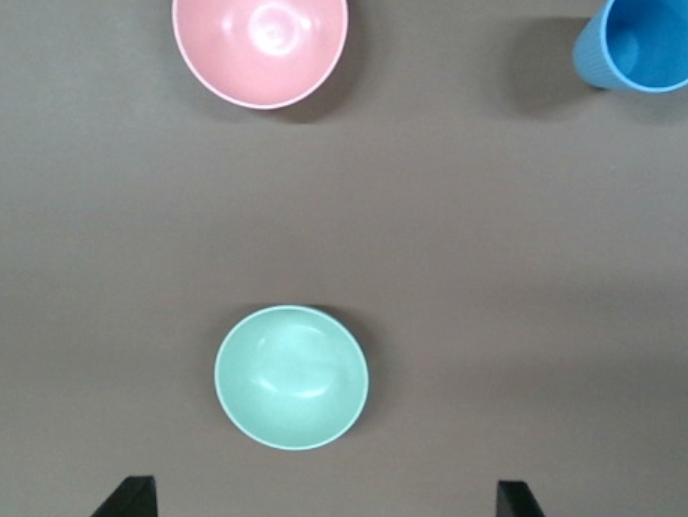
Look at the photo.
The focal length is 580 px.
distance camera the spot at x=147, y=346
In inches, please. 22.5 inches
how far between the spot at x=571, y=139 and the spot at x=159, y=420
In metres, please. 0.474 metres
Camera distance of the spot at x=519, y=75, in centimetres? 49.8 centimetres
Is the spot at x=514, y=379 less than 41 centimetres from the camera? no
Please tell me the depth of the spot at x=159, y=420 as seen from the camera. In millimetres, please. 584 millimetres
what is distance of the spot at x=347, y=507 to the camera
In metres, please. 0.587 metres
